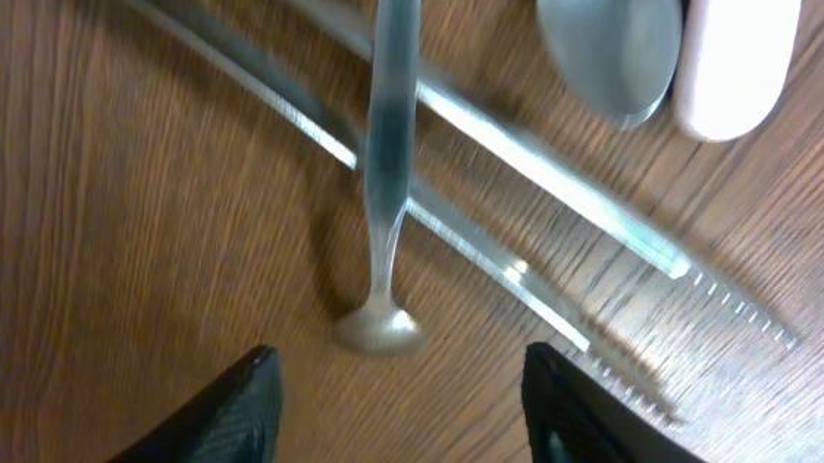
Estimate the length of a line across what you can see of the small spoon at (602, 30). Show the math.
True size ≈ 3.0 cm
Opposite edges: (541, 30), (680, 30)
Size in pixels = 680 − 541 = 139 px
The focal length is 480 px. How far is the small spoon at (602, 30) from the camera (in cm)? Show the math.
Distance = focal length × true size ÷ size in pixels = 480 × 3.0 ÷ 139 = 10.4 cm
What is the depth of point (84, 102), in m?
0.13
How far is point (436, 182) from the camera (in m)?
0.13
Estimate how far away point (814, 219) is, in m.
0.12
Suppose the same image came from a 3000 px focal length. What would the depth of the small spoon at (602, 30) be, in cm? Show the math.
Distance = focal length × true size ÷ size in pixels = 3000 × 3.0 ÷ 139 = 64.7 cm
